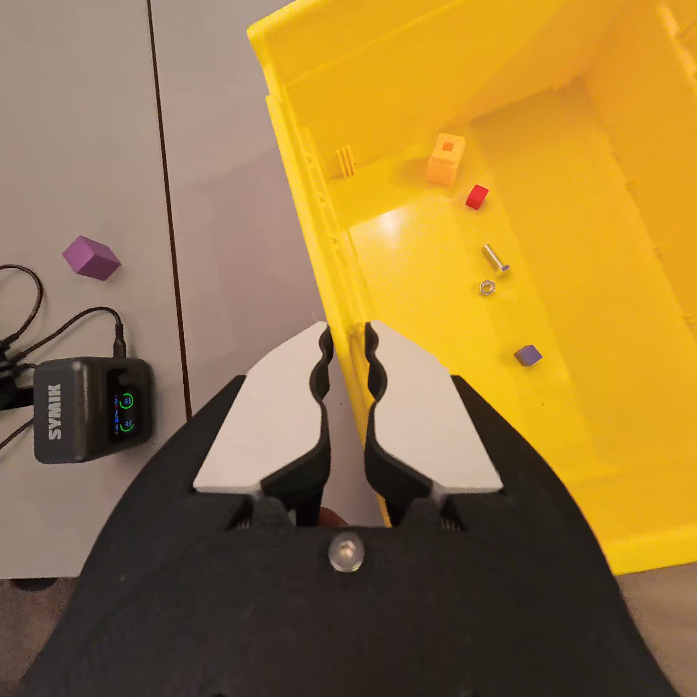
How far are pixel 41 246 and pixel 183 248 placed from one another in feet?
0.531

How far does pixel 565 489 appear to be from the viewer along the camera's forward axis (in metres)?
0.062

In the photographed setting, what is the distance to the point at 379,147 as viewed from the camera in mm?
212

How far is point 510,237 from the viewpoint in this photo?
20.6 cm

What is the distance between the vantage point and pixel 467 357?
0.207 m

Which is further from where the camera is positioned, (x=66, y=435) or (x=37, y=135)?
(x=37, y=135)

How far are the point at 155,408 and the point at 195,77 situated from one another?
30.1cm

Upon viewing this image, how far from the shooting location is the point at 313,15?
13.2cm

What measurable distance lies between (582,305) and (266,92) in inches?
11.88

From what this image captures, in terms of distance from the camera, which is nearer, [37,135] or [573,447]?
[573,447]

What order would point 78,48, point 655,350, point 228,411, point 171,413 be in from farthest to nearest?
1. point 78,48
2. point 171,413
3. point 655,350
4. point 228,411

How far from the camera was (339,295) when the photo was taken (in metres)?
0.133

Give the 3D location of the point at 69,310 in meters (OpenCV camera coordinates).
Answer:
(-0.268, -0.036, 0.280)

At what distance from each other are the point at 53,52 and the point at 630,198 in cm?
53.7

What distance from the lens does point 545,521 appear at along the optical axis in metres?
0.057

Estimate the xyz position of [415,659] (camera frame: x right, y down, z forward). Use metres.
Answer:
(0.009, 0.041, 0.038)

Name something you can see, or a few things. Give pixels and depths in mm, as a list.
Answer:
- dark charger box (90, 409): 209 mm
- yellow bin (415, 75): 170 mm
- nut (486, 287): 206 mm
- purple cube (91, 258): 251 mm
- screw (494, 257): 202 mm
- small red cube (476, 196): 202 mm

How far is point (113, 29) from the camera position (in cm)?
28.5
